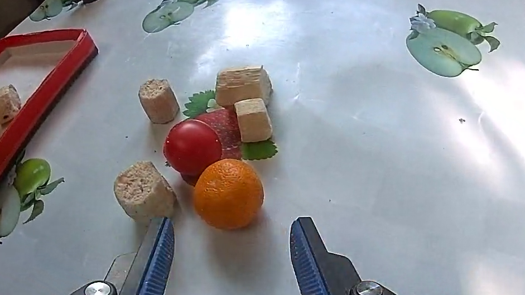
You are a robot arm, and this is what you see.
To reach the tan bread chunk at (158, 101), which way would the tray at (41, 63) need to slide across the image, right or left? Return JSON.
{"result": "right"}

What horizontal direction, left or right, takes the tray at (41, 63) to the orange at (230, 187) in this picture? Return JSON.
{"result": "right"}

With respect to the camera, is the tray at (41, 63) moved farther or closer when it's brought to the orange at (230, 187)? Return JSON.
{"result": "closer"}

